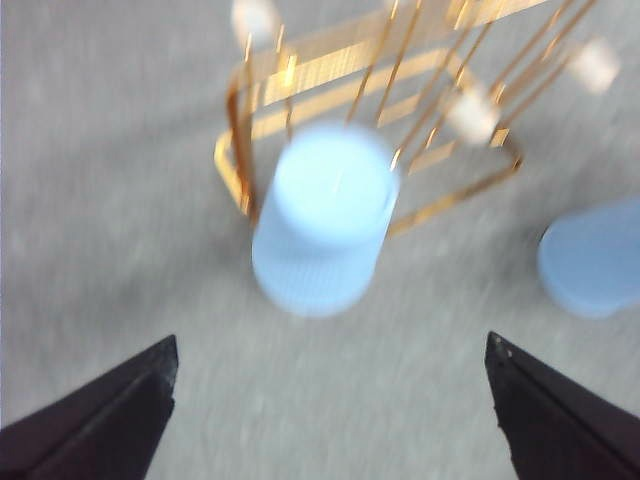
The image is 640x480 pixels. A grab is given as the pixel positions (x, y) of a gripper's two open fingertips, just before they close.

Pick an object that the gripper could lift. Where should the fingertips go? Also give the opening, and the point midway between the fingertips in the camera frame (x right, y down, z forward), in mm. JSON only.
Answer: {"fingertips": [[216, 147], [264, 117]], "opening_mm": 33, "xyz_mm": [-52, -60, 255]}

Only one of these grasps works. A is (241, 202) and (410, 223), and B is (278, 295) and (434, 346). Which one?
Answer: A

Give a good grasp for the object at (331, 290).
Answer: [[249, 197], [399, 242]]

